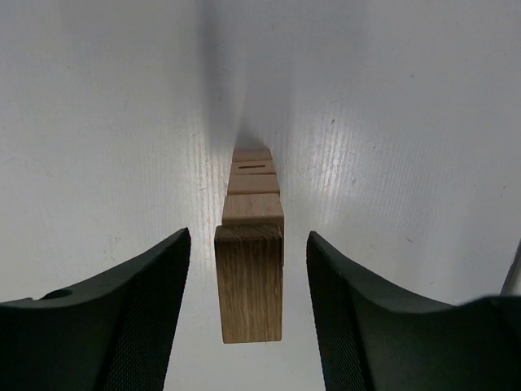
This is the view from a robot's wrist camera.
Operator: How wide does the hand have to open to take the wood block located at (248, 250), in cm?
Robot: 3.0 cm
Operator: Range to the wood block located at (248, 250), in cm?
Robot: 14.3 cm
